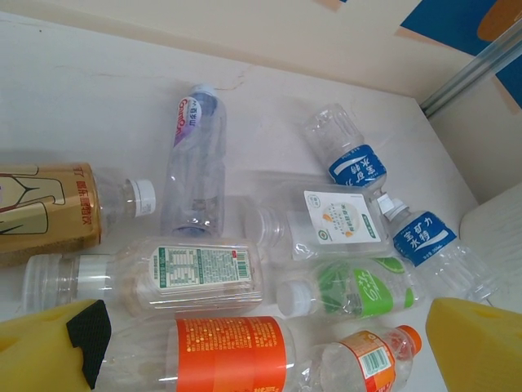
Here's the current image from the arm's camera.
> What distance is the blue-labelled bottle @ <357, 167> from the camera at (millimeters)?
Estimated at 398 mm.
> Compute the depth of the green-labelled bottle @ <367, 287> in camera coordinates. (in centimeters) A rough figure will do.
Approximately 30 cm.
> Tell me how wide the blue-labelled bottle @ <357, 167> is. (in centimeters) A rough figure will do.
Somewhere near 6 cm.
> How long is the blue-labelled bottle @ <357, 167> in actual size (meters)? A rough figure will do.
Approximately 0.13 m.
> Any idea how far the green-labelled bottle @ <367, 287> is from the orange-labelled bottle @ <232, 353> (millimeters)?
Approximately 151 mm.
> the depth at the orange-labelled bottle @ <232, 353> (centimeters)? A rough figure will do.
The depth is 21 cm.
